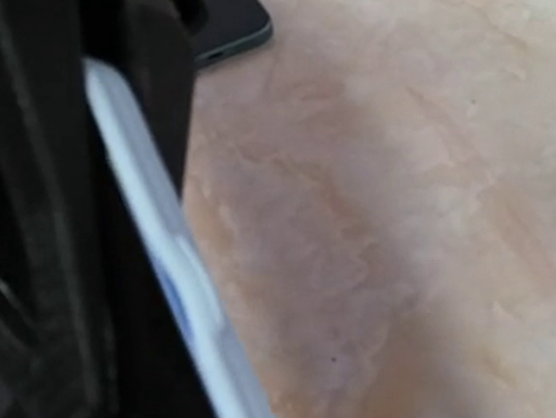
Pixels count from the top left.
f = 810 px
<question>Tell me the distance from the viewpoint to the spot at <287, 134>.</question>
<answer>about 36.7 centimetres</answer>
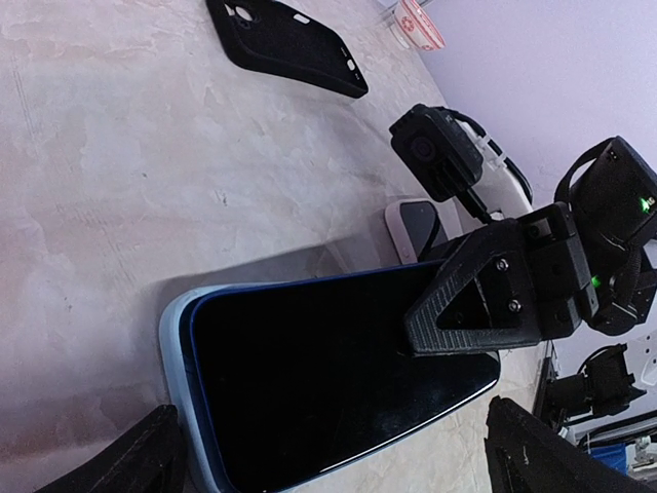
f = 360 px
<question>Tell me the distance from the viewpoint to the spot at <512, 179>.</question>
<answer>about 18.9 centimetres</answer>
